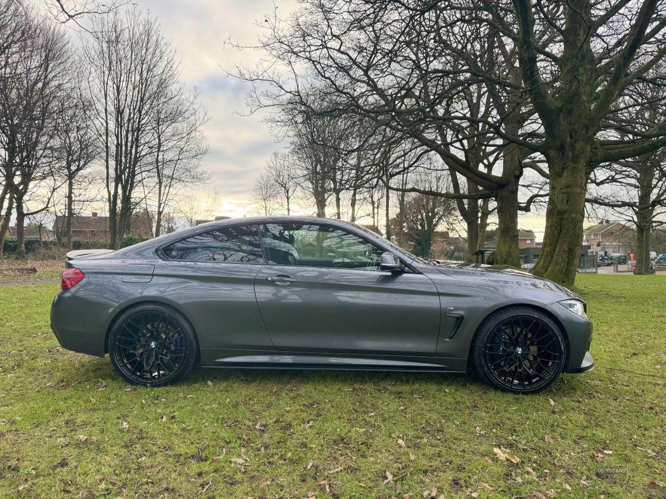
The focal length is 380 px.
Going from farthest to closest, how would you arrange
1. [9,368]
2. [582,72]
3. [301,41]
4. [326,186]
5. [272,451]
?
[326,186]
[301,41]
[582,72]
[9,368]
[272,451]

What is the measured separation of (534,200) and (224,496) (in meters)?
17.7

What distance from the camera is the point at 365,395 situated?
3.11 m

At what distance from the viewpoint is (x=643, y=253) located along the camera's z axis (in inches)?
946

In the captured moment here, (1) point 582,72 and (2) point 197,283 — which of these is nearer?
(2) point 197,283

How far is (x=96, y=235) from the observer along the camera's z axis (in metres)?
38.2

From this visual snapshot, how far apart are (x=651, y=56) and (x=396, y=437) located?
11.8 m

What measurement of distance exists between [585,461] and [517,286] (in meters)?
1.35

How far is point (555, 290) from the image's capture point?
129 inches

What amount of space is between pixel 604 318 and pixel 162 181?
25880mm

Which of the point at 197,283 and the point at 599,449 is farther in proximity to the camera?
the point at 197,283

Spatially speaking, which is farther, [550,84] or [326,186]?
[326,186]

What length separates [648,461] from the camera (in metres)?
2.25

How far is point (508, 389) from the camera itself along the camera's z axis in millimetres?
3129

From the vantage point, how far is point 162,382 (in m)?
3.25

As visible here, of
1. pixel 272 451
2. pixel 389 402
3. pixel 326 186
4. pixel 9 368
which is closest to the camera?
pixel 272 451

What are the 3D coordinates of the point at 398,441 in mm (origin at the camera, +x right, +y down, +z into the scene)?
(424, 1235, 2440)

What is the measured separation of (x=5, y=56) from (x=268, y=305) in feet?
53.5

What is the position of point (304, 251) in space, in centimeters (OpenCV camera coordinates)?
(-26, 2, 340)

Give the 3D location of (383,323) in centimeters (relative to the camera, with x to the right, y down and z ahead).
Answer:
(42, 62, 316)

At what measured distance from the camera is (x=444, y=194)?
47.8ft

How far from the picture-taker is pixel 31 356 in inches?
163

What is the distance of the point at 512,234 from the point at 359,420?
1301cm
